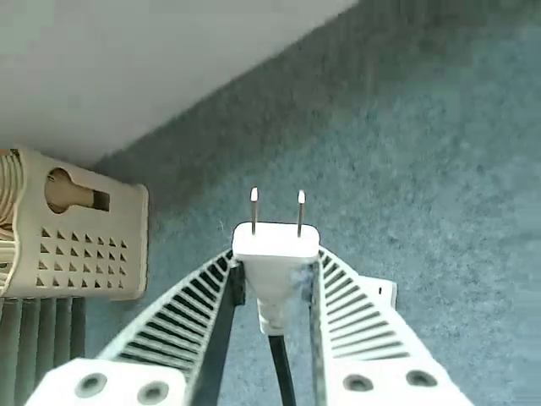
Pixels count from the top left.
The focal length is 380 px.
point (238, 114)–point (397, 213) distance (inches) = 8.4
point (162, 293) observed depth (inches) = 17.2
point (288, 245)/point (341, 12) closer to camera = point (288, 245)
Distance (point (341, 12), point (161, 364)) (inches) = 15.6
more remote of point (304, 277) and point (238, 114) = point (238, 114)
point (397, 213) range from camera (inches) = 12.8
d(point (162, 293), point (304, 277)) (inches) = 13.7
camera range to point (161, 364) (inches) = 3.3
